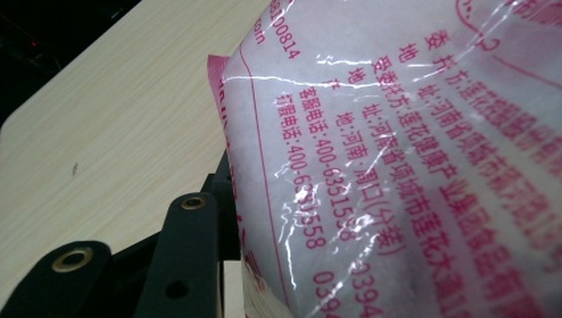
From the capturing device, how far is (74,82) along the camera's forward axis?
1.230 ft

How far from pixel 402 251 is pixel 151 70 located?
32.1 centimetres

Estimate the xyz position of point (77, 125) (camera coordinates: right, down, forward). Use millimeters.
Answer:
(-229, -38, 322)

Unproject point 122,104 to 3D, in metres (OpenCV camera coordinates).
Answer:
(-0.168, -0.058, 0.306)

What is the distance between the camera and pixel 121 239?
220mm

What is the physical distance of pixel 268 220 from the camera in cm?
7.5

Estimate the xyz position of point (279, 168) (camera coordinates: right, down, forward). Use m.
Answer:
(0.000, 0.003, 0.083)

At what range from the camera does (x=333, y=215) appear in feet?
0.239

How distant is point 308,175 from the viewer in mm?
81

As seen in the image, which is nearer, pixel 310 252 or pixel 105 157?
pixel 310 252

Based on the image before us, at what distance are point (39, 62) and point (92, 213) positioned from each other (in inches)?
67.51

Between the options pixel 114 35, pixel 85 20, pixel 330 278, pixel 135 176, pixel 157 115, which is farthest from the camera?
pixel 85 20

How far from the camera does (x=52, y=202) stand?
27.6 cm

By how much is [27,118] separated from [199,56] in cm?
27.9

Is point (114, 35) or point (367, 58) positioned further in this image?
point (114, 35)

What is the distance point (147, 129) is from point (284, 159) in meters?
0.224

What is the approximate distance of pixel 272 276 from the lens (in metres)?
0.069

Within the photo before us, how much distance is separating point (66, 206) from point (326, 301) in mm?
289

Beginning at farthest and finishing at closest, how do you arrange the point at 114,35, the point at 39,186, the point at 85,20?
the point at 85,20 → the point at 114,35 → the point at 39,186

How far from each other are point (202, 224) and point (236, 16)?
0.281 m

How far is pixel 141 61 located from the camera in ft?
1.088

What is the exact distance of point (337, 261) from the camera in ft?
0.218

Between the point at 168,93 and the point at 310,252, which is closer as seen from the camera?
the point at 310,252
